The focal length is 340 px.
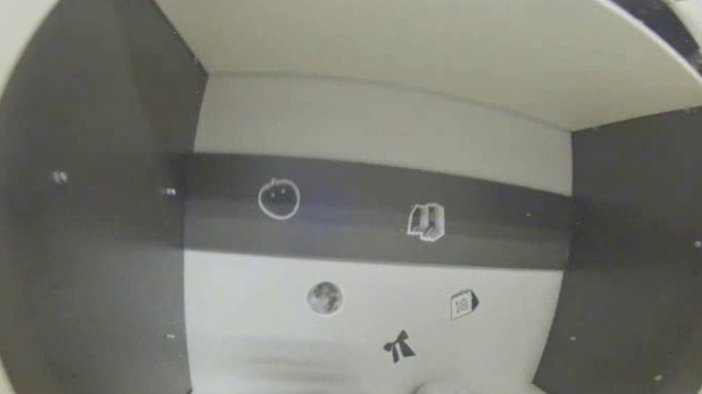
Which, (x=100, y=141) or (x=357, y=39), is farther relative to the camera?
(x=357, y=39)

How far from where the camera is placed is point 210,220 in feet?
1.095

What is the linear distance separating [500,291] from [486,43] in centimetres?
34.6

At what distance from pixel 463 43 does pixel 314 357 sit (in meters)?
0.416

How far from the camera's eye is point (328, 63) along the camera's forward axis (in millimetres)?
331

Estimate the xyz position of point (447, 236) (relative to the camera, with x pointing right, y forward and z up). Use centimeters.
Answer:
(11.8, 38.6, -5.2)

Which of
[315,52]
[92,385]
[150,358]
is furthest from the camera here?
[315,52]

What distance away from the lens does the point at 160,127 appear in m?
0.252

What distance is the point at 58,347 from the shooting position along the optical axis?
111mm

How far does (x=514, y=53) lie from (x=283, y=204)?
296mm

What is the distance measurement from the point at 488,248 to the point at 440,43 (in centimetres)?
28.4

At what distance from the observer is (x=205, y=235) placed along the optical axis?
0.332 meters

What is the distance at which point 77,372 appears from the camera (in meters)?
0.122

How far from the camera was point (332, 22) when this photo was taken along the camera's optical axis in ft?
0.807

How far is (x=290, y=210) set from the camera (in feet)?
1.151

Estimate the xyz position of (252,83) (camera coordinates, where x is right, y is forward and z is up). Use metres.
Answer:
(-0.110, 0.350, 0.154)

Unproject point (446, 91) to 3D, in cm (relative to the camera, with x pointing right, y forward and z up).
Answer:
(11.8, 37.9, 15.2)

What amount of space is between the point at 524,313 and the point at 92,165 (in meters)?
0.533

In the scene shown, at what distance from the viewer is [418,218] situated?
0.379 meters

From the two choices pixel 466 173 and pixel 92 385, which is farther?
pixel 466 173

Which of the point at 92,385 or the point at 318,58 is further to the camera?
the point at 318,58

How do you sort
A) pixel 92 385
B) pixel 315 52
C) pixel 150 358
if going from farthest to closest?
pixel 315 52, pixel 150 358, pixel 92 385

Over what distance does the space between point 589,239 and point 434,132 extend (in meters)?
0.276
